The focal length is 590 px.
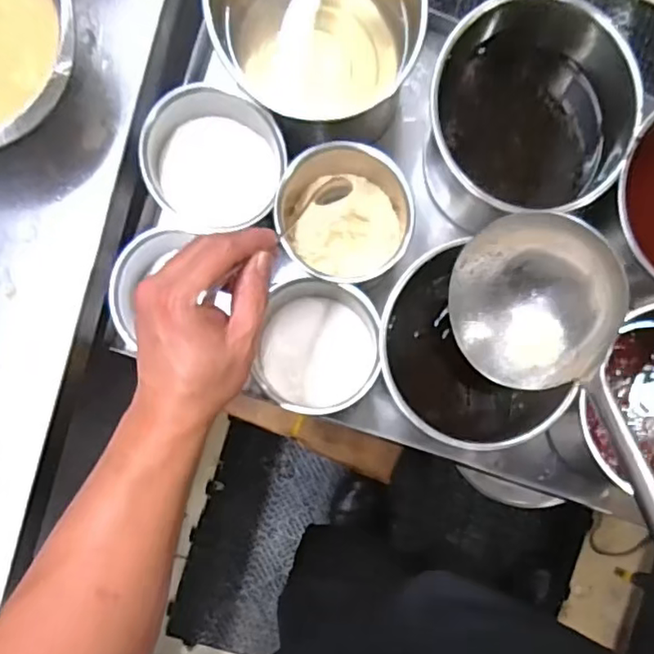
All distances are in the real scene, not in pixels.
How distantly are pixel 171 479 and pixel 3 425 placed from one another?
226 mm

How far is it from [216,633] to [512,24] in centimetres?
125.7

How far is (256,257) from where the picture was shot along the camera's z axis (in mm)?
392

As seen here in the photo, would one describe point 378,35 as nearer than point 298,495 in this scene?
Yes

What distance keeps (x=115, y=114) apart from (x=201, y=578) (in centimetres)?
104.7

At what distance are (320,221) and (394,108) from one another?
15.9cm

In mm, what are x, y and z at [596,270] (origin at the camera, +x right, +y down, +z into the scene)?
(205, -37, 447)

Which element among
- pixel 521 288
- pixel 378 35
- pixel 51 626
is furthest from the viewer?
pixel 378 35

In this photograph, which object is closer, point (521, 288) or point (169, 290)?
point (169, 290)

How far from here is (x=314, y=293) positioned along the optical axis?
56.9 cm

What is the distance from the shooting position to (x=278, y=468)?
4.279 ft

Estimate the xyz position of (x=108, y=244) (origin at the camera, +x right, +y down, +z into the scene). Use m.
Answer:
(-0.185, -0.060, 0.558)

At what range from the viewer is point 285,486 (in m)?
1.305

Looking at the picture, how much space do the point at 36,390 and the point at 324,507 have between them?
35.09 inches

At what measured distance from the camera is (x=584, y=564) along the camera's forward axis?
50.91 inches

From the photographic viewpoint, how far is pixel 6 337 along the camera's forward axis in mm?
527

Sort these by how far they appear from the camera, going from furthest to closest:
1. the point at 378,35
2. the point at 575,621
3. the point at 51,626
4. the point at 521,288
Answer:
the point at 575,621
the point at 378,35
the point at 521,288
the point at 51,626

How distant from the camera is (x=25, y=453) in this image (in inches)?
20.17

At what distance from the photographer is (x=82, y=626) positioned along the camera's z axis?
1.056 ft

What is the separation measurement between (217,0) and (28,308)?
0.298 meters

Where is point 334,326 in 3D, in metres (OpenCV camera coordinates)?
(0.010, 0.008, 0.572)

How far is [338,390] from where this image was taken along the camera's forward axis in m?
0.567

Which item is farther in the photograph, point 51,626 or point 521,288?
point 521,288
